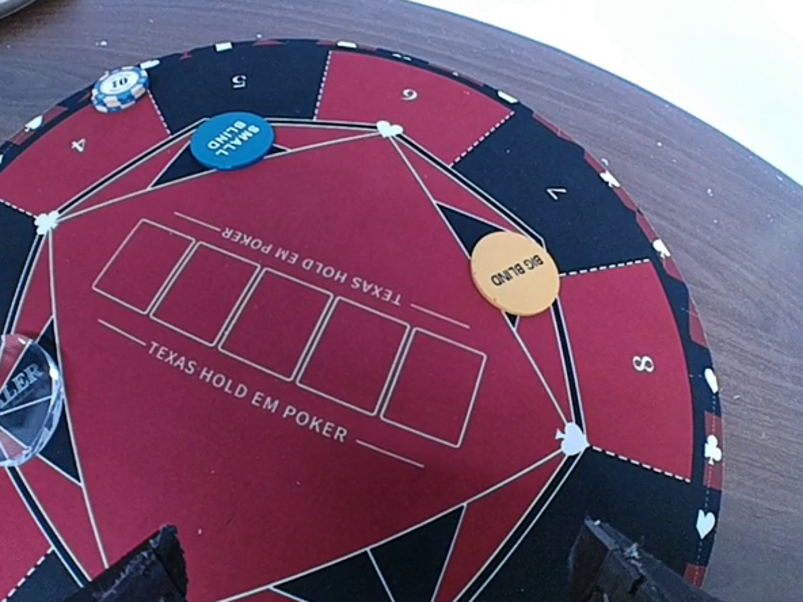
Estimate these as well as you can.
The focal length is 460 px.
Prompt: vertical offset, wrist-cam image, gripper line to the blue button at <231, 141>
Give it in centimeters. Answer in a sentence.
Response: Nudge it 8.1cm up.

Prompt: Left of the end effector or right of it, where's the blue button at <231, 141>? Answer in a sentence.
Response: I'd say left.

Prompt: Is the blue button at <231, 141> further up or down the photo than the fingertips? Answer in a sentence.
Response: In the photo, the blue button at <231, 141> appears further up.

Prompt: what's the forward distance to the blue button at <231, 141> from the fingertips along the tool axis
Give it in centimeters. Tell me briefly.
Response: 19.8cm in the pointing direction.

